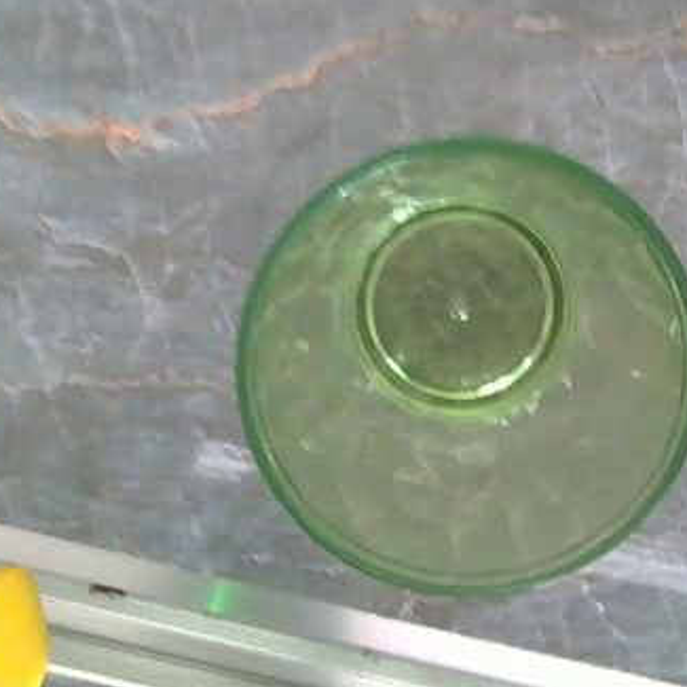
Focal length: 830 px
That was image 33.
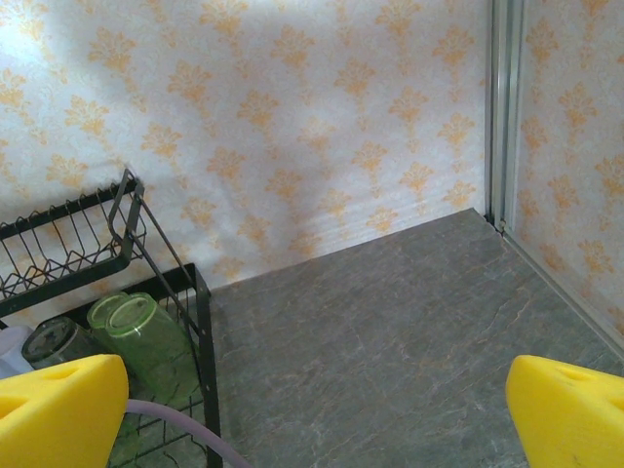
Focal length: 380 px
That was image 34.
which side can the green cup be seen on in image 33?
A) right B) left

A)

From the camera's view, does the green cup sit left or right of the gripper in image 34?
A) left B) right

A)

